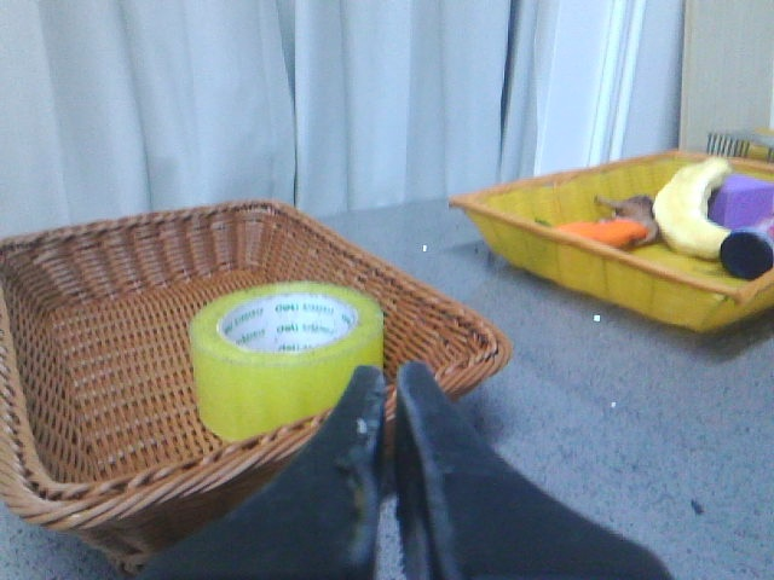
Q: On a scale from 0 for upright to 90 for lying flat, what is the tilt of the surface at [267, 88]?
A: 3°
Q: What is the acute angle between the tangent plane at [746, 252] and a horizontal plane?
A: 83°
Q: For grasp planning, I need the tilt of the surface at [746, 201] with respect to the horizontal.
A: 88°
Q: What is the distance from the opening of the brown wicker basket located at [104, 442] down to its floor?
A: 5.9cm
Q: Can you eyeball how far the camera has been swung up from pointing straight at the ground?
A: 66°
